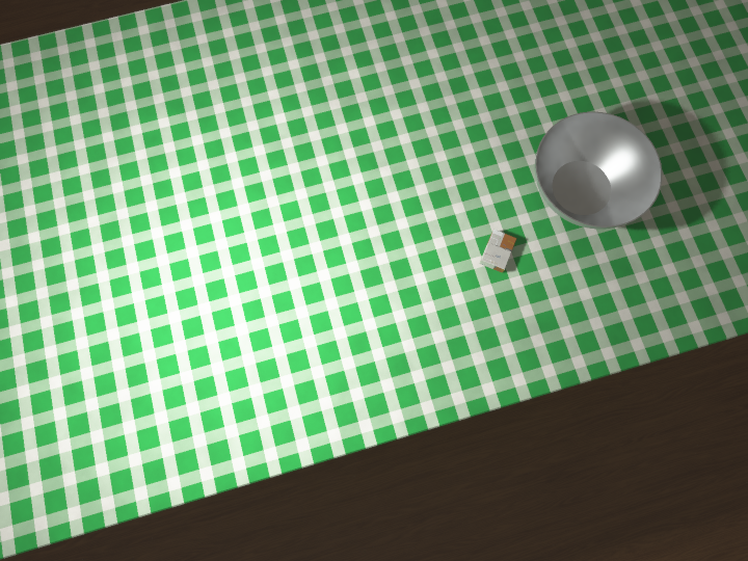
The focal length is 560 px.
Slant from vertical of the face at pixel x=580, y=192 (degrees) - 90°
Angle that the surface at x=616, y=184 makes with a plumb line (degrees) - 46°
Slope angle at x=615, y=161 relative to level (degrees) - 48°
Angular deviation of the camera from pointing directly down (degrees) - 15°
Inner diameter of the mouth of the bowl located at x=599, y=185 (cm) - 18.5 cm
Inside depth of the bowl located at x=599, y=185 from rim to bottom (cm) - 7.2 cm
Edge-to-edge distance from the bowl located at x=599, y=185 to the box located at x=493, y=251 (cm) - 6.7 cm
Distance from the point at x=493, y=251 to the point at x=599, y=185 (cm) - 21.7 cm
